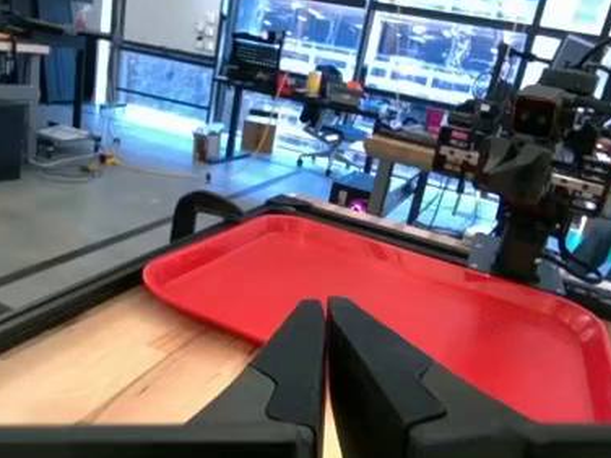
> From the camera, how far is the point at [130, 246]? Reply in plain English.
It's 247 cm away.
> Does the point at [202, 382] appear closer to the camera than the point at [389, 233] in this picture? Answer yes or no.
Yes
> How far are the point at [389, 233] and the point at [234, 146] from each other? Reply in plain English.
Estimated: 377 cm.
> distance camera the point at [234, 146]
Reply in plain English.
444 cm.
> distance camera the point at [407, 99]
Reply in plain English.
Roughly 406 cm from the viewpoint.
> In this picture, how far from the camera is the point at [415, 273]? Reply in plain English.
Roughly 69 cm.
